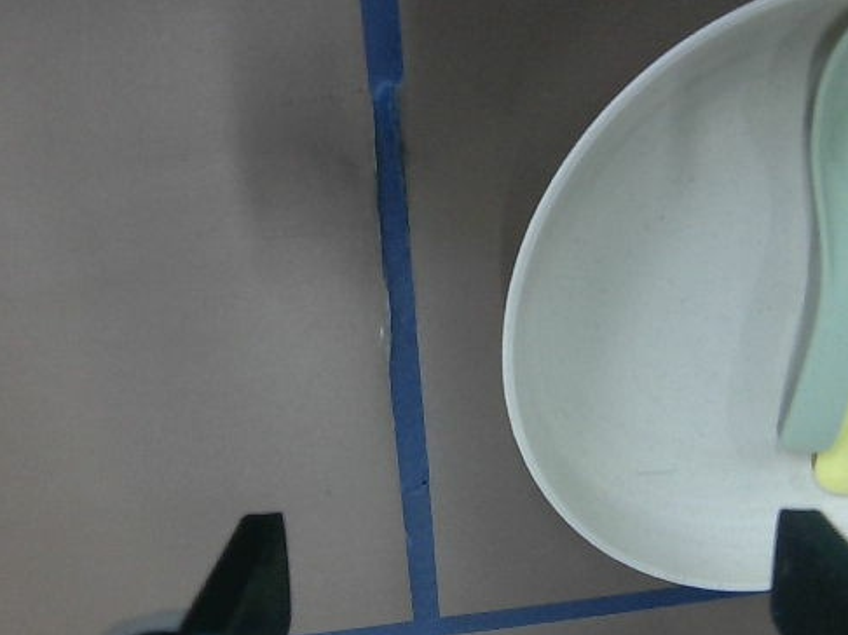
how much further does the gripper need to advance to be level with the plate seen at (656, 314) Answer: Roughly 4.4 in ahead of the tips.
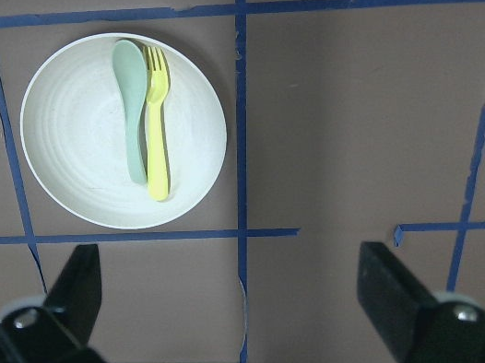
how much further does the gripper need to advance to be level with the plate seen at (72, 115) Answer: Roughly 11.1 in ahead of the tips.
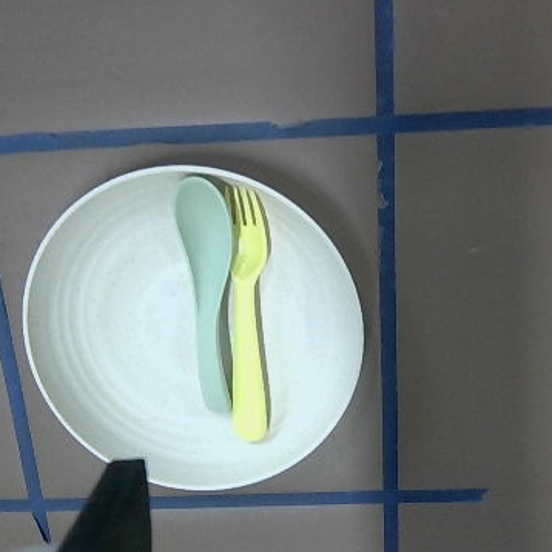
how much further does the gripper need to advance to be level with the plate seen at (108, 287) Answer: Roughly 11.0 in ahead of the tips.
